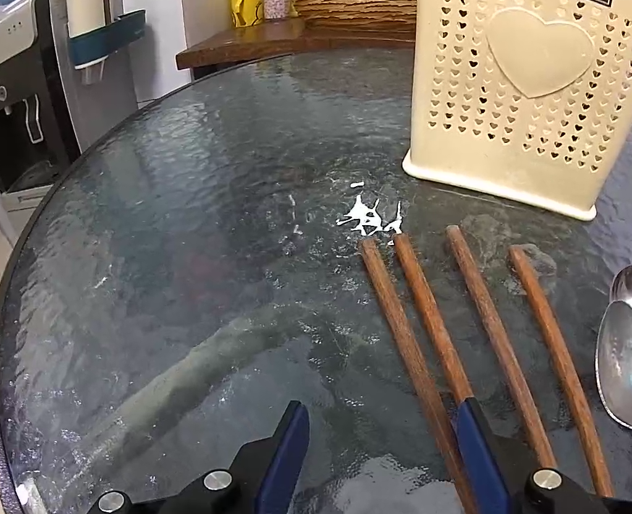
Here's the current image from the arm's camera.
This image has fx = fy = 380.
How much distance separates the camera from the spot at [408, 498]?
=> 10.2 cm or so.
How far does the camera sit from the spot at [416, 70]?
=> Approximately 19.2 cm.
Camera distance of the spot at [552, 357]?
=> That's 13.0 cm.
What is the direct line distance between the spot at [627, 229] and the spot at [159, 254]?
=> I'd say 29.9 cm.
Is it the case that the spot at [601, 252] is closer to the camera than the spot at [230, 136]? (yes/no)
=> yes
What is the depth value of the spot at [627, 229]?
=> The spot at [627, 229] sits about 19.4 cm away.
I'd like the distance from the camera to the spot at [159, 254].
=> Estimated at 20.2 cm.
